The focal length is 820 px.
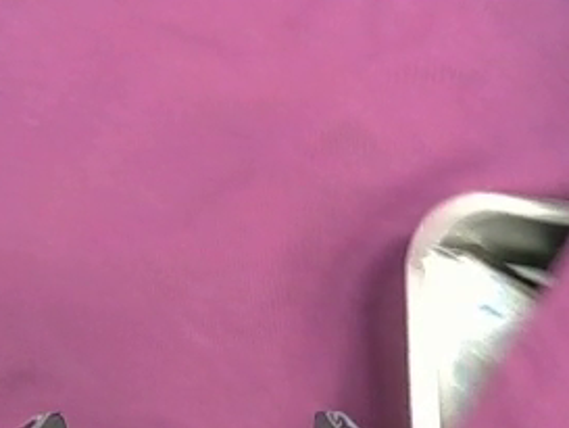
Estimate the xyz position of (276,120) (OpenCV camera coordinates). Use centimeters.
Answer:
(-0.3, -3.1, 27.7)

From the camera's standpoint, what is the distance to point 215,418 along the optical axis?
0.238m

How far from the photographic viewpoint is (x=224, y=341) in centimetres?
24.7

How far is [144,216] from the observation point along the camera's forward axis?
250 millimetres

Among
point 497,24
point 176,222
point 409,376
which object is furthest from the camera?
point 497,24

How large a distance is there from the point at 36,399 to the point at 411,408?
0.106 metres

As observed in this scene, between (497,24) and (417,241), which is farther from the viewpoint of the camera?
(497,24)

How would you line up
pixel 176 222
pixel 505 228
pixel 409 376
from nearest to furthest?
pixel 409 376
pixel 176 222
pixel 505 228

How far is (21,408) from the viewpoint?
220 mm

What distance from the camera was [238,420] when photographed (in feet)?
0.789

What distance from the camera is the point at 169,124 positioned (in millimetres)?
262

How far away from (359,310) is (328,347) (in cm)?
1.7

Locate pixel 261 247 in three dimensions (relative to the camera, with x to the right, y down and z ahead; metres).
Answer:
(-0.008, 0.011, 0.261)

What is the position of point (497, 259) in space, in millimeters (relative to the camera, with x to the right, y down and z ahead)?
(72, 16, 280)

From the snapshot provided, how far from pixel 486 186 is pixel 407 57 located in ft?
0.180

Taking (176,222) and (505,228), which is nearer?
(176,222)

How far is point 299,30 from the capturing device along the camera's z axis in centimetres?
29.1

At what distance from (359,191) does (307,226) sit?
0.95 inches

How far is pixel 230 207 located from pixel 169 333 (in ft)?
0.150

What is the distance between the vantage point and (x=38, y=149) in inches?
9.62

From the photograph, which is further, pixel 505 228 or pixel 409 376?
pixel 505 228

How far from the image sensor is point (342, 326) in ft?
0.861
